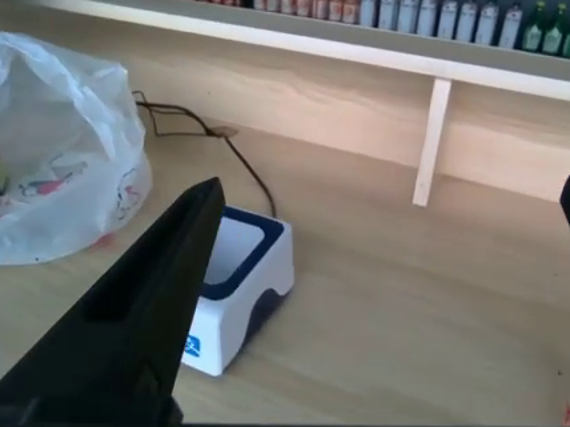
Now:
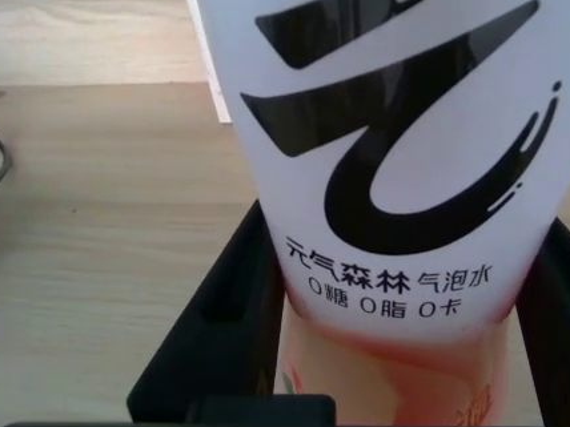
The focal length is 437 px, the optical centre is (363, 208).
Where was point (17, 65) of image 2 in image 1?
[251, 113]
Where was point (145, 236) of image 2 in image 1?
[388, 278]
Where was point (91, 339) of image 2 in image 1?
[379, 339]
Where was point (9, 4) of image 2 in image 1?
[269, 76]
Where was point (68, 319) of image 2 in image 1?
[359, 323]
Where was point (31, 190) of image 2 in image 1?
[296, 223]
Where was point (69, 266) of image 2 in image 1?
[346, 287]
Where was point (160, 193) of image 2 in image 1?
[387, 249]
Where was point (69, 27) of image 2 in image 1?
[305, 100]
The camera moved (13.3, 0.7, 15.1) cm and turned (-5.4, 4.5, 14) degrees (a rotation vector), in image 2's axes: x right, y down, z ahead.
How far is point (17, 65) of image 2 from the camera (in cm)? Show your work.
Same point in image 1: (251, 113)
Lens distortion: small
Corrected for the turn = (251, 113) rotated by (5.4, -4.5, -14) degrees = (185, 102)
Parallax in x = 185 - 17 = 168 px
Pixels from centre = 185 - 363 = -178 px
Depth = (focal length × move right - pixels from centre × move ahead) / parallax = (437 × 13.3 - (-178) × 15.1) / 168 = (5812.1 - (-2687.8)) / 168 = 8499.9 / 168 = 50.6 cm
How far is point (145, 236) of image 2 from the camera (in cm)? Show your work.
Same point in image 1: (388, 278)
Lens distortion: small
Corrected for the turn = (388, 278) rotated by (5.4, -4.5, -14) degrees = (365, 233)
Parallax in x = 365 - 145 = 220 px
Pixels from centre = 365 - 363 = 2 px
Depth = (focal length × move right - pixels from centre × move ahead) / parallax = (437 × 13.3 - 2 × 15.1) / 220 = (5812.1 - 30.2) / 220 = 5781.9 / 220 = 26.3 cm
